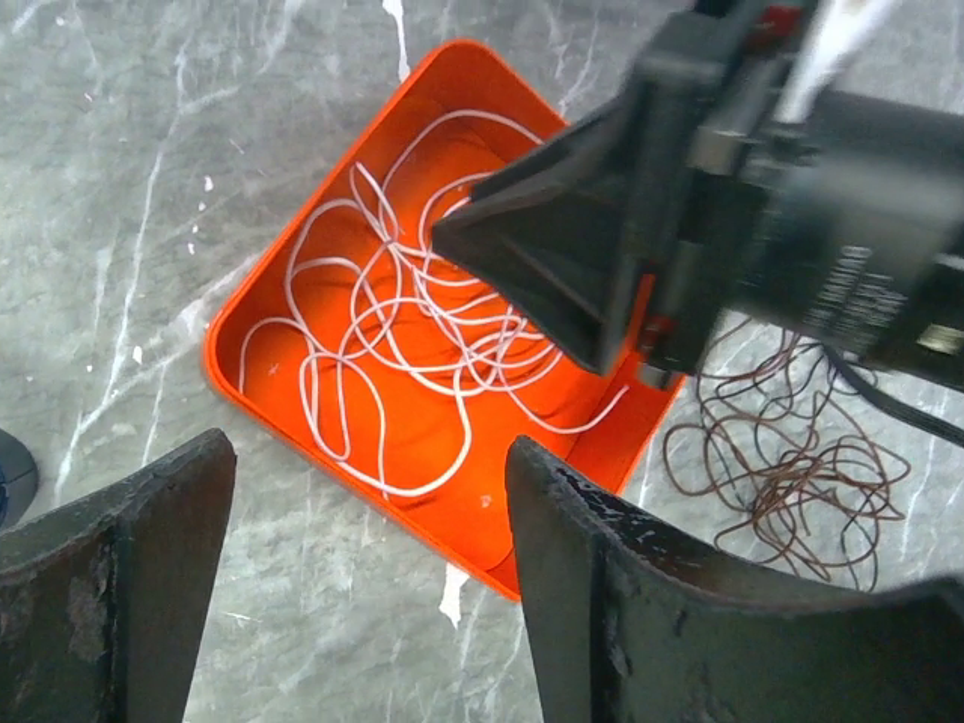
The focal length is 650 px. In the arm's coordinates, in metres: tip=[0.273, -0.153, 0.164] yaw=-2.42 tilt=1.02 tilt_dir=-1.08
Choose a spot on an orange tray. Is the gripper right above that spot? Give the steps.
Orange tray: pixel (464, 79)
Going straight down, the gripper lands at: (284, 433)
Error right in the picture ≈ 0.080 m
Error up in the picture ≈ 0.162 m
Picture right, in the arm's axes = (cos(yaw), sin(yaw)) = (cos(-2.42), sin(-2.42)) = (-0.751, -0.661)
Picture up, in the arm's axes = (-sin(yaw), cos(yaw)) = (0.661, -0.751)
Move = error right × picture right + error up × picture up = 0.080 × (-0.751, -0.661) + 0.162 × (0.661, -0.751) = (0.047, -0.175) m
Goal = tip + move = (0.273, -0.153) + (0.047, -0.175) = (0.320, -0.328) m
Distance to move = √(0.047² + (-0.175)²) = 0.181 m
Lined up (within 0.02 m)? 0.181 ≥ 0.02, so no
